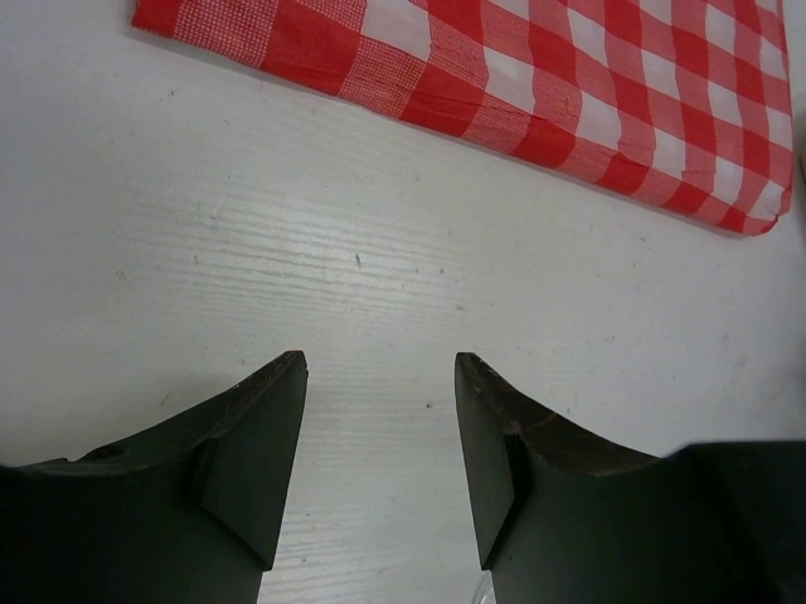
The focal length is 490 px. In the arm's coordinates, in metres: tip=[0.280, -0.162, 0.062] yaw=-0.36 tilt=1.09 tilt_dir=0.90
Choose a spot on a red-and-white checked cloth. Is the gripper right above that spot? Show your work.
Red-and-white checked cloth: at (652, 100)
Spot straight below the gripper: (318, 364)
Gap right in the picture: about 0.206 m
Gap up in the picture: about 0.161 m
Picture right, in the arm's axes = (cos(yaw), sin(yaw)) = (cos(-0.36), sin(-0.36)) = (0.936, -0.352)
Picture up, in the arm's axes = (-sin(yaw), cos(yaw)) = (0.352, 0.936)
Move = gap right * picture right + gap up * picture up = 0.206 * (0.936, -0.352) + 0.161 * (0.352, 0.936) = (0.249, 0.078) m
Goal = tip + move = (0.280, -0.162) + (0.249, 0.078) = (0.529, -0.084) m
Length of the move = sqrt(0.249^2 + 0.078^2) = 0.261 m
Lined up (within 0.02 m)? 0.261 >= 0.02, so no
